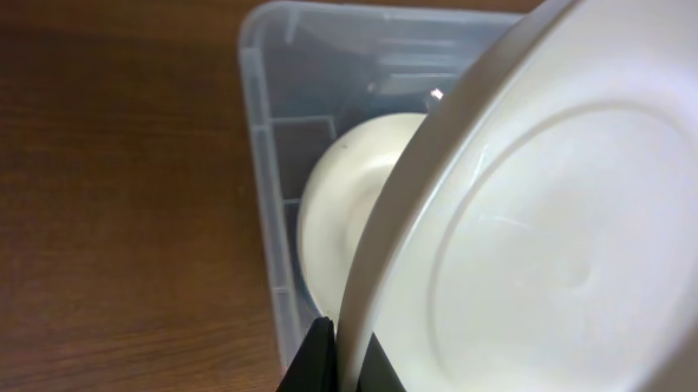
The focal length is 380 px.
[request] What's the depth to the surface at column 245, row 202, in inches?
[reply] Roughly 12.6 in from the viewpoint.
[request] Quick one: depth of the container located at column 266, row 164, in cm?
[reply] I'd say 19.6 cm.
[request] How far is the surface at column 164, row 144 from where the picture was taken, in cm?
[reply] Somewhere near 31.2 cm.
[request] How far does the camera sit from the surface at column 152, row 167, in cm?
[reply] About 30.5 cm from the camera.
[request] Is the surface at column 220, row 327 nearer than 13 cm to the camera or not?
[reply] no
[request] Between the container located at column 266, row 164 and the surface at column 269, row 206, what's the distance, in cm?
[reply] Straight line: 2.1 cm.
